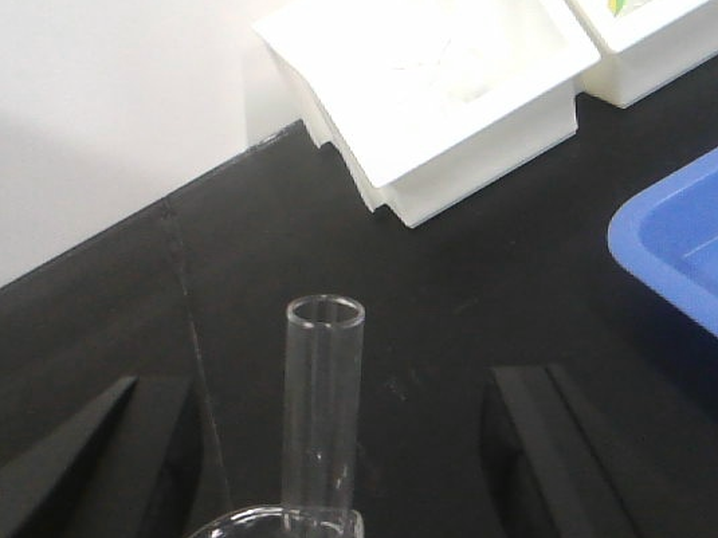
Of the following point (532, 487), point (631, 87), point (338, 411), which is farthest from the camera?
point (631, 87)

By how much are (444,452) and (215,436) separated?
135 mm

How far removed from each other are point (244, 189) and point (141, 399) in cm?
49.3

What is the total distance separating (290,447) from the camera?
0.177 m

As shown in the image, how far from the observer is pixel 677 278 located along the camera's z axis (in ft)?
0.916

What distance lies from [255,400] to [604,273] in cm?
19.9

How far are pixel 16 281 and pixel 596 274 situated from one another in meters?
0.539

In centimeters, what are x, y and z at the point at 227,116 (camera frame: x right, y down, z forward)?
(-12.6, -14.7, 63.2)

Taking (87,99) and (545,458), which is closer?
(545,458)

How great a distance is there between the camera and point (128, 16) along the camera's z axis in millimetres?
565

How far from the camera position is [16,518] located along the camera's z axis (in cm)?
7.2

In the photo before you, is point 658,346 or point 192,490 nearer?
point 192,490

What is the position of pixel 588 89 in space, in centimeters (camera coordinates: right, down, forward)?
(15.7, -12.3, 45.7)

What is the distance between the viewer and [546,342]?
1.062ft

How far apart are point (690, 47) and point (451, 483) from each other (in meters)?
0.318

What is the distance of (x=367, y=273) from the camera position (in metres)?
0.421

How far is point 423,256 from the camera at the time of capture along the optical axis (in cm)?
41.0

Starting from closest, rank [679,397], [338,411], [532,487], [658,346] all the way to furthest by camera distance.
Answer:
1. [532,487]
2. [338,411]
3. [679,397]
4. [658,346]

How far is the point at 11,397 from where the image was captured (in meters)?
0.487

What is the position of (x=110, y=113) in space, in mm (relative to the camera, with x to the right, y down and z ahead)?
(-226, -142, 599)

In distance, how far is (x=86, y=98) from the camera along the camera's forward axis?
0.587 meters

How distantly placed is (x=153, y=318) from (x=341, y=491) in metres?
0.345

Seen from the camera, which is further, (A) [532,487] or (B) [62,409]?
(B) [62,409]
